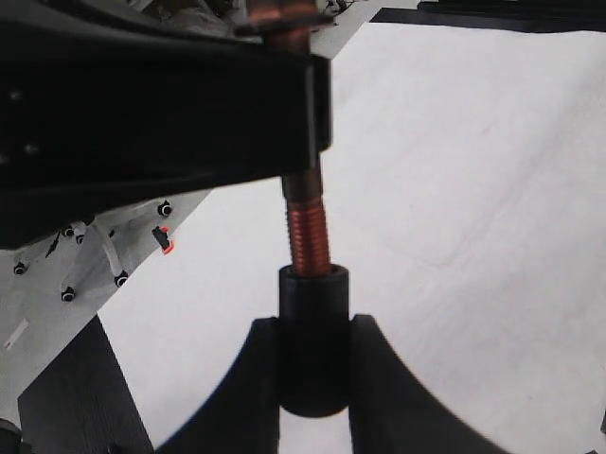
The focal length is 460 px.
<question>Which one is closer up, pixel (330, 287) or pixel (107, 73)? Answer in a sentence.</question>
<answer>Between pixel (330, 287) and pixel (107, 73), the one more in the foreground is pixel (107, 73).</answer>
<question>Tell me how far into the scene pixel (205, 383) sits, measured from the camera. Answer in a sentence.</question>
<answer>The estimated depth of pixel (205, 383) from the camera is 48 cm.</answer>
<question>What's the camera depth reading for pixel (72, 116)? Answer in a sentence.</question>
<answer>The z-distance from the camera to pixel (72, 116) is 8 cm.</answer>
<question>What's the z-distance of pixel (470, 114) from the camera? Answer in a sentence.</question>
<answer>Pixel (470, 114) is at a depth of 50 cm.</answer>
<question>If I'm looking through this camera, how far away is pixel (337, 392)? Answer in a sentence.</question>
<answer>The picture puts pixel (337, 392) at a depth of 11 cm.</answer>
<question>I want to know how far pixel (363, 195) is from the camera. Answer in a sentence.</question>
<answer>From the look of it, pixel (363, 195) is 51 cm from the camera.</answer>
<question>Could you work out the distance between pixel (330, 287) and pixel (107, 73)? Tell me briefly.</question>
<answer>Straight-line distance, pixel (330, 287) to pixel (107, 73): 6 cm.</answer>
